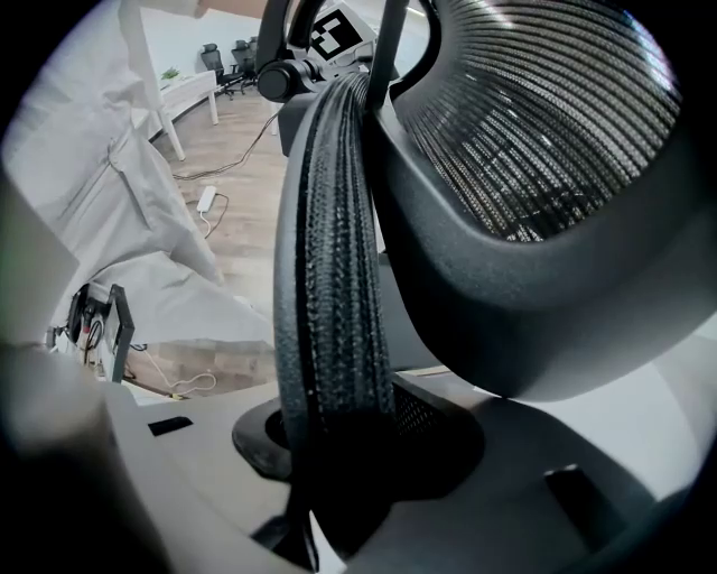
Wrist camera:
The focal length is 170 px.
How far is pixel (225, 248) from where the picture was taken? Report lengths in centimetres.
about 87.5 cm
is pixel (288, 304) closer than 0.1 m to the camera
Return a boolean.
true
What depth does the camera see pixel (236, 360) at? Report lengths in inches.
about 28.2 in
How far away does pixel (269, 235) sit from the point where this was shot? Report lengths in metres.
about 0.991 m
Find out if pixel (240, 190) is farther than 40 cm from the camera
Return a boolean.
true
